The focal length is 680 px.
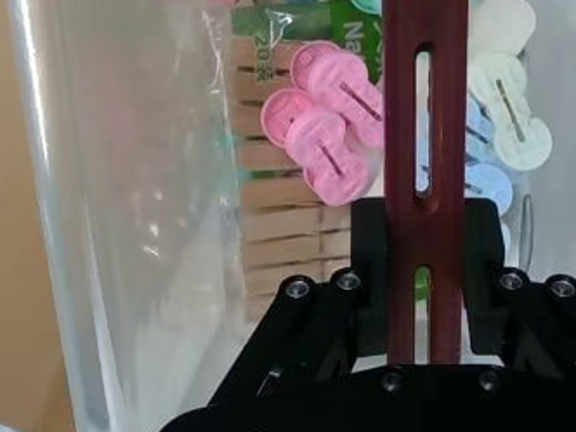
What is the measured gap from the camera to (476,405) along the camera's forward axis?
117mm

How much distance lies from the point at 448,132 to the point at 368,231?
3.0 centimetres

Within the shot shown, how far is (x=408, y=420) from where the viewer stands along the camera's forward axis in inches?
4.58

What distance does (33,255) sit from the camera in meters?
0.507

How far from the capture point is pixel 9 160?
0.491 metres

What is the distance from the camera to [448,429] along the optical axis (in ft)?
0.373

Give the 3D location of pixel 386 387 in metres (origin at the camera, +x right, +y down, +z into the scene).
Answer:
(0.018, 0.030, 0.122)

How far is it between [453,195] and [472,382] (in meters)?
0.052

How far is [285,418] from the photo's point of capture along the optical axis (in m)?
0.120

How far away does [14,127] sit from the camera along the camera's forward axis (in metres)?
0.485

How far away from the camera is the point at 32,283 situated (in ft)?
1.680

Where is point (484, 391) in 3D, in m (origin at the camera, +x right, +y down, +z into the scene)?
(0.035, 0.031, 0.119)

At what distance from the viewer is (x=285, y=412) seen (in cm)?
12.1

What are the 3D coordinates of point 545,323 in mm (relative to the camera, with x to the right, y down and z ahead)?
(55, 23, 141)
